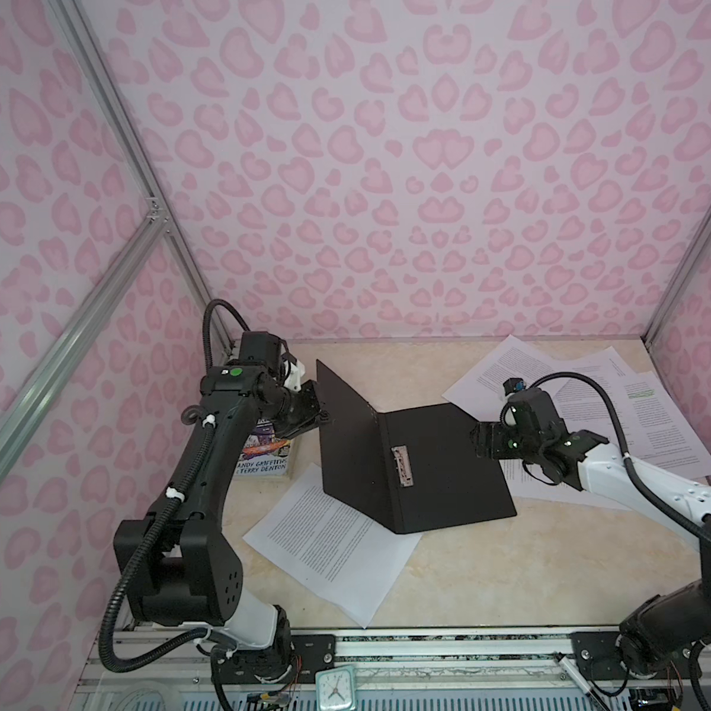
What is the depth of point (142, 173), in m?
0.87
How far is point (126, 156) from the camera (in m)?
0.85
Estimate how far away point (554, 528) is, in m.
0.90
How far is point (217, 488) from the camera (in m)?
0.48
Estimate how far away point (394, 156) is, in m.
0.90
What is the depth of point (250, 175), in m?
0.92
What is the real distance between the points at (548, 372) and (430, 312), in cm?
35.1
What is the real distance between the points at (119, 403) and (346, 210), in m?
0.61
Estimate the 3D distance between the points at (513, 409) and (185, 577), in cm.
49.1
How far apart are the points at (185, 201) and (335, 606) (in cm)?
88.1
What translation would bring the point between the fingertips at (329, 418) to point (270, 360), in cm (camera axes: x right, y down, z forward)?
-6.0, -10.3, -15.4
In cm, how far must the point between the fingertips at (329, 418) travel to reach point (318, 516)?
22.7
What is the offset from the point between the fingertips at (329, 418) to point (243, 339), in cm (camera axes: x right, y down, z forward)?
-9.4, -13.3, -17.1
